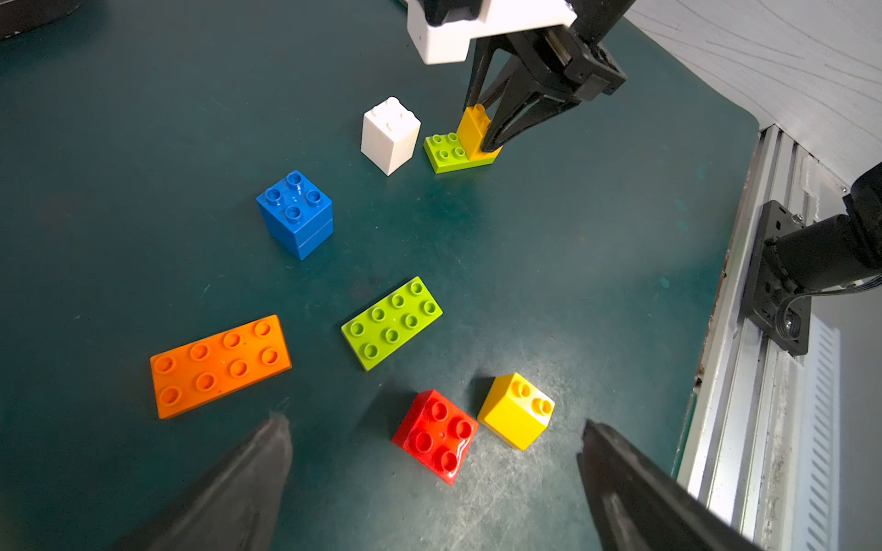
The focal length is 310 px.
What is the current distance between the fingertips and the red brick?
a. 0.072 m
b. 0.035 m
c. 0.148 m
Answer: a. 0.072 m
